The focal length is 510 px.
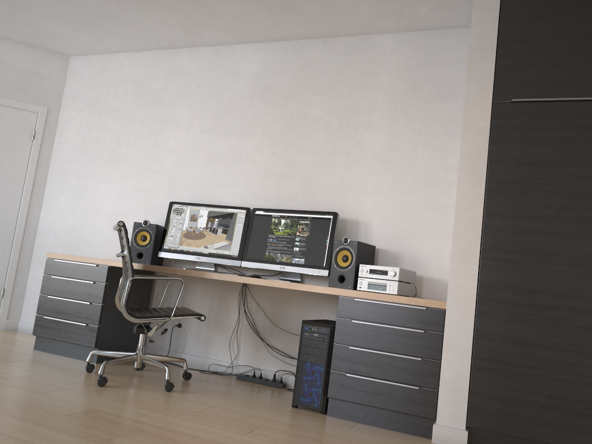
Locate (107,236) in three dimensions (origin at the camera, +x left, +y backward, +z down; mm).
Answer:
(1670, -4550, 126)

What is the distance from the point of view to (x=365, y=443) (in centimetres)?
255

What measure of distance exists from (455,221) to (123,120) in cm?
322

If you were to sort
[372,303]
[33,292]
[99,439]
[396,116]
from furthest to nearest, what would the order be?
[33,292]
[396,116]
[372,303]
[99,439]

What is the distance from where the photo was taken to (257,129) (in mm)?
4160

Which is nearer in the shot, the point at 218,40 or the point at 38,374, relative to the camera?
the point at 38,374

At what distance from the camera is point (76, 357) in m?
3.77

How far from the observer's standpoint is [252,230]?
390 centimetres

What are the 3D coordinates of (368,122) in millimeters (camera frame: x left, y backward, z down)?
(-540, -3816, -738)

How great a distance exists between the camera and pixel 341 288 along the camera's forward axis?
3069 millimetres

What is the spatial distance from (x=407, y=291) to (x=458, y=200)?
72 centimetres

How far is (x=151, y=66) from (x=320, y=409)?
11.0 ft

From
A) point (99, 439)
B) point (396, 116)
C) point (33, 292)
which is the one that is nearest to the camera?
point (99, 439)

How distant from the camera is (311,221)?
145 inches

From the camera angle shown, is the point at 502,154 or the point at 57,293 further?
the point at 57,293

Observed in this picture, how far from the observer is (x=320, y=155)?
3.92m

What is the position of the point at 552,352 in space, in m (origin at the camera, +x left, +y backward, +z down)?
(-1.31, -2.60, 0.66)

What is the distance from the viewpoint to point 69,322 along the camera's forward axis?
379cm

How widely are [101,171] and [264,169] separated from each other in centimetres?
166

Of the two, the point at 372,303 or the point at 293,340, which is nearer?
the point at 372,303

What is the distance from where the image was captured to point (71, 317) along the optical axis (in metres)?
3.80

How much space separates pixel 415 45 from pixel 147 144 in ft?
7.91

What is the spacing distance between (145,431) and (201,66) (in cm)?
316
